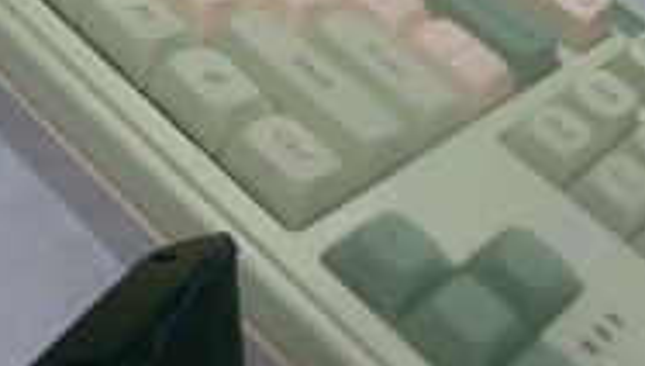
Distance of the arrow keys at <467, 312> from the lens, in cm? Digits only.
13.0

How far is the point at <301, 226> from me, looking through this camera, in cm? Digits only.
14.7

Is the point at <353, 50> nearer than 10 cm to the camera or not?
No.

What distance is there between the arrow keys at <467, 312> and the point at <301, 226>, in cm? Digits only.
3.7

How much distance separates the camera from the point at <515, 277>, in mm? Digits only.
139

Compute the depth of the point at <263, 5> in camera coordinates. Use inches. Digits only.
7.4

